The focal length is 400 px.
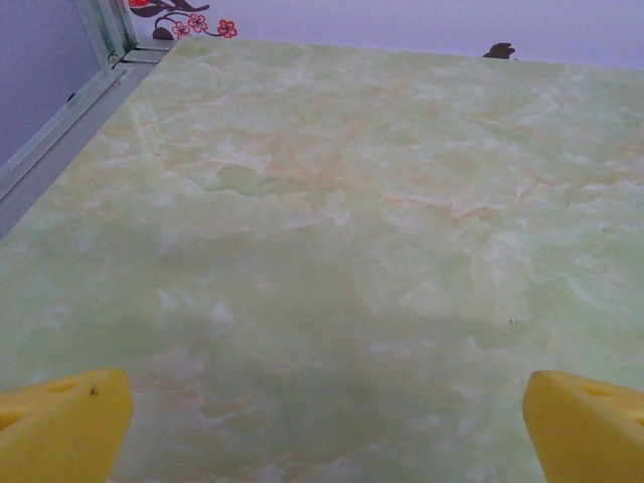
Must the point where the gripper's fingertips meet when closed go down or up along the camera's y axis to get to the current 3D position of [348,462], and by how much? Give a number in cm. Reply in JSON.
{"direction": "down", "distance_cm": 5.3}

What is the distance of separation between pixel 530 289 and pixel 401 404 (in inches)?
3.68

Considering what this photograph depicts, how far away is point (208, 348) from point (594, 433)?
14.5 cm

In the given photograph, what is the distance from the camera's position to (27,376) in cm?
16.4

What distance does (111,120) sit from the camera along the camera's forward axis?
29.3cm

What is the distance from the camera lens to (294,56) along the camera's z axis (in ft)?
1.212

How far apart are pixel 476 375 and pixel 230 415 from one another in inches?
4.10

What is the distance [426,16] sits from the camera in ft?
1.267

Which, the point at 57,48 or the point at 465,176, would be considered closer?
the point at 465,176

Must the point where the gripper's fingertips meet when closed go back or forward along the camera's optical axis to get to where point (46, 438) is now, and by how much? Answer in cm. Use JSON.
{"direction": "back", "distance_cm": 2.7}

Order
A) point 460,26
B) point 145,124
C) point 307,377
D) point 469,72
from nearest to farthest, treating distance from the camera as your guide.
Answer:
1. point 307,377
2. point 145,124
3. point 469,72
4. point 460,26

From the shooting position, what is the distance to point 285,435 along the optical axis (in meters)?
0.152

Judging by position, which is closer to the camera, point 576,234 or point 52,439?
point 52,439

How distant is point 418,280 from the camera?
20.2cm

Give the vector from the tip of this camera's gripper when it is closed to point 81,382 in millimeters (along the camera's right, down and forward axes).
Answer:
(-51, -1, -15)

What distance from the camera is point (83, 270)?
0.660 feet

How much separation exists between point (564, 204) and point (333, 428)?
0.195 m

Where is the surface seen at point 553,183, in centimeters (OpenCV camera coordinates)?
(15.1, -3.7, 25.5)

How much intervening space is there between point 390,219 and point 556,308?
9.6 centimetres

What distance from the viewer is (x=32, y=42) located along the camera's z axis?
331mm

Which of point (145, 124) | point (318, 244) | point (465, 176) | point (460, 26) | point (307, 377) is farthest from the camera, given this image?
point (460, 26)

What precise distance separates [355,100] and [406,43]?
0.139 meters

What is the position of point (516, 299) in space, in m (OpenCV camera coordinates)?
(0.097, 0.029, 0.196)

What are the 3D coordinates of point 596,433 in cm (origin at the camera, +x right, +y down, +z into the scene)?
(4.9, 3.4, 7.0)

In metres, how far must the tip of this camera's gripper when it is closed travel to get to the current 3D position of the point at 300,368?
0.079

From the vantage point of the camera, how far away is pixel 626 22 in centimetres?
37.2

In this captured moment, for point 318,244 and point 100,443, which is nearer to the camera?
point 100,443
